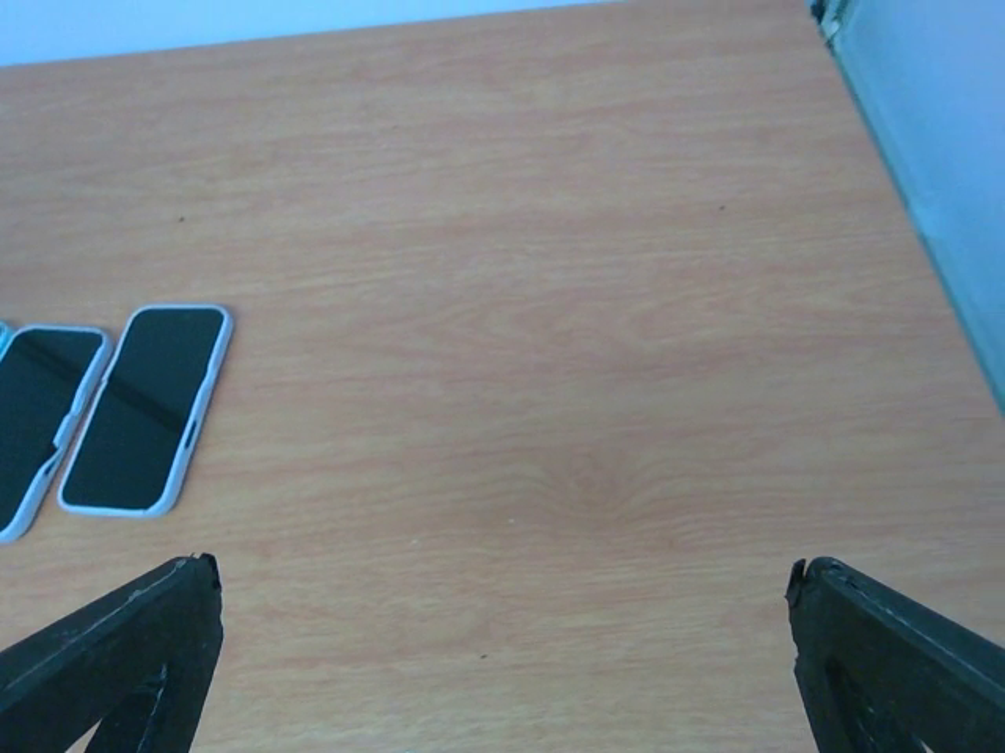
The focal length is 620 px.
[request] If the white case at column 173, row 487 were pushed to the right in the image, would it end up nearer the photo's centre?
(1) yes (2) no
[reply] 1
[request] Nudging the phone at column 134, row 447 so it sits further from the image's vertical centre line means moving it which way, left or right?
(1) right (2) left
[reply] 2
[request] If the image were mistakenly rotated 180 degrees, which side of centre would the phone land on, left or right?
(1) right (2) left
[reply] 1
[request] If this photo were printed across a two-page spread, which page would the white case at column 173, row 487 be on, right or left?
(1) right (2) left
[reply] 2
